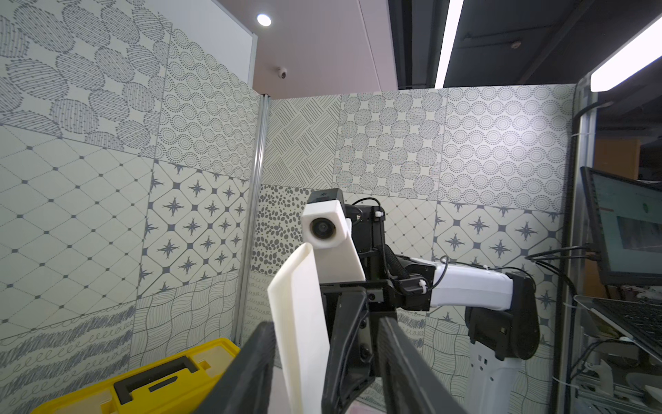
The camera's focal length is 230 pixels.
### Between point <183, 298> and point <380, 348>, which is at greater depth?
Point <183, 298>

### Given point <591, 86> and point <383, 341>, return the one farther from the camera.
Point <591, 86>

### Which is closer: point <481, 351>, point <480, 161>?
Point <481, 351>

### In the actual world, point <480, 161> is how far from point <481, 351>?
50.7 cm

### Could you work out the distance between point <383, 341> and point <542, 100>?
88.7 cm

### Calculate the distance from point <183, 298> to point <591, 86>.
125.3 cm

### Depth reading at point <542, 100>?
66.2 cm

